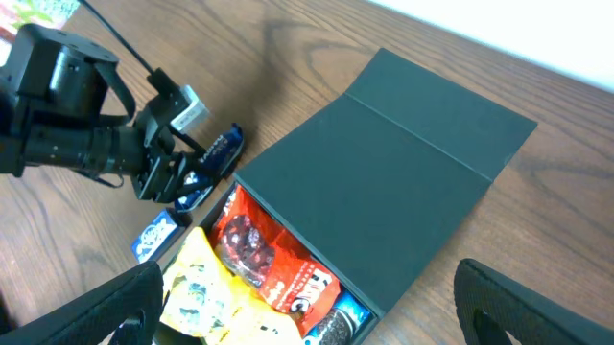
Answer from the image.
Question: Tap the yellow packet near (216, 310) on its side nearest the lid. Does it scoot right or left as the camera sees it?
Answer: Left.

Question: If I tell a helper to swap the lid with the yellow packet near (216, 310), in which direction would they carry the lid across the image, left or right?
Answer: Left.

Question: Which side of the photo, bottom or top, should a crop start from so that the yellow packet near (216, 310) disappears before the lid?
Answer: Bottom.

